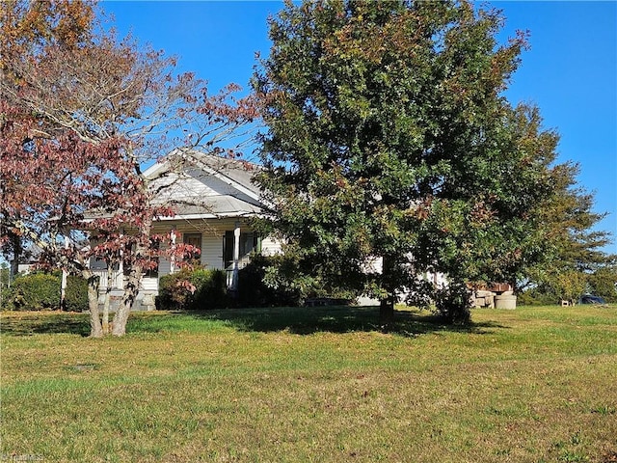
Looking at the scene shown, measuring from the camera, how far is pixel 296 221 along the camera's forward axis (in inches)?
438

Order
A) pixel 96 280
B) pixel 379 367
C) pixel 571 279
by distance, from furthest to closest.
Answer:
pixel 571 279 → pixel 96 280 → pixel 379 367

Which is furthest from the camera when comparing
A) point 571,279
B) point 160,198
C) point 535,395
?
point 571,279

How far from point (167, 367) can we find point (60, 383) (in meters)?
1.73

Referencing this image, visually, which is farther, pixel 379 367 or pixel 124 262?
pixel 124 262

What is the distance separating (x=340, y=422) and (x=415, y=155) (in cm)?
707

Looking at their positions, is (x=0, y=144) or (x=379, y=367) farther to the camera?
(x=0, y=144)

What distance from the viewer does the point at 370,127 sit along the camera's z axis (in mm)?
11438

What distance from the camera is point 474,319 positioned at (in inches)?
633

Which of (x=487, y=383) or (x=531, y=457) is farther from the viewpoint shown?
(x=487, y=383)

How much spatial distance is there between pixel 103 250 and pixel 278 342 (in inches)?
148

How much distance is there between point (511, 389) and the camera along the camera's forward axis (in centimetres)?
683

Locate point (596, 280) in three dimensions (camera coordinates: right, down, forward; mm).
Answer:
(17435, 2950, 36781)

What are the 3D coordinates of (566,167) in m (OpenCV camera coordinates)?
(15.17, -3.77, 35.72)

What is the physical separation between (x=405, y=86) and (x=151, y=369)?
652 cm

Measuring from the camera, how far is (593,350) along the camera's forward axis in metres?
10.5

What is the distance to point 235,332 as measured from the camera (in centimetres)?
1288

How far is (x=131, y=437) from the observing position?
193 inches

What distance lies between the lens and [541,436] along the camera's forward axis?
5008 millimetres

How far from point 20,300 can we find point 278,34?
1511 centimetres

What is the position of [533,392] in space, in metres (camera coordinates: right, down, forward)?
(2.47, 1.76, 6.67)

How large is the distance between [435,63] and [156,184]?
23.9 ft

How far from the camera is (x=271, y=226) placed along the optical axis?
1240cm
